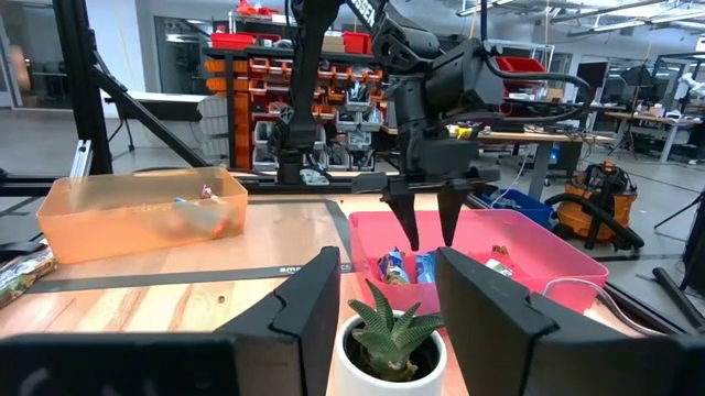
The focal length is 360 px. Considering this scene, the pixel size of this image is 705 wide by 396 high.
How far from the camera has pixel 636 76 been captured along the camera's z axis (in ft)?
15.977

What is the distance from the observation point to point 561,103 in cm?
343.2

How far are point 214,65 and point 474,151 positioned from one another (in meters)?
2.590

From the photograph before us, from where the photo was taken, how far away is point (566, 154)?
355.4cm

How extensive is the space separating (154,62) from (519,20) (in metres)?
4.868

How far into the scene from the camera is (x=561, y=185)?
12.209 feet

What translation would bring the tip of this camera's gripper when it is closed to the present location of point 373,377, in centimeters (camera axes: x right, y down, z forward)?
(0.3, 9.8, 12.3)

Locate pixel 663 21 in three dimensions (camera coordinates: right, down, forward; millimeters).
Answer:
(4189, -2417, 4775)

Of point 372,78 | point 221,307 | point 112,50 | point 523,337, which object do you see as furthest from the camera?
point 112,50

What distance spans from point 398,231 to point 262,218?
252 mm

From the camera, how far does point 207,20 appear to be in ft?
14.199

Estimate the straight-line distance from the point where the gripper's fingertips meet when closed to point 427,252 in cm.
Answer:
39.1

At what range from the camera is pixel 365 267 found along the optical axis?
402mm

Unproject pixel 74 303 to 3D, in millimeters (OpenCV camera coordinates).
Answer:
(-296, 109, 373)

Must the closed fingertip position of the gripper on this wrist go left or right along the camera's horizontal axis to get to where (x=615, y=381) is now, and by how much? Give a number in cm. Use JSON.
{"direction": "right", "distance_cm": 2.1}

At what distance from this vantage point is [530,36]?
500.8cm

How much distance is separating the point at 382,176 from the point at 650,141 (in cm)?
633.4

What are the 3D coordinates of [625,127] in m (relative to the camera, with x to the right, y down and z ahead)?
(3.903, -1.050, 5.070)

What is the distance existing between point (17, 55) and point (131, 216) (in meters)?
5.286

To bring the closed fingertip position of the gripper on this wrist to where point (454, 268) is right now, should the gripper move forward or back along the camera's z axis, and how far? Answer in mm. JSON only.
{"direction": "back", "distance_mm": 20}

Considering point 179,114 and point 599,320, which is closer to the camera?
point 599,320

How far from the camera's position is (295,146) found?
726mm

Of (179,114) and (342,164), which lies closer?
(342,164)

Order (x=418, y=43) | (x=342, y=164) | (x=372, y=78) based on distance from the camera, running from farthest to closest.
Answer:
(x=342, y=164) → (x=372, y=78) → (x=418, y=43)

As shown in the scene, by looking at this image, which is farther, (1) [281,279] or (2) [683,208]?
(2) [683,208]

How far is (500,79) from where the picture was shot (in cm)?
39.0

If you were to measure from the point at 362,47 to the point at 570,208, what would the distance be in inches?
77.17
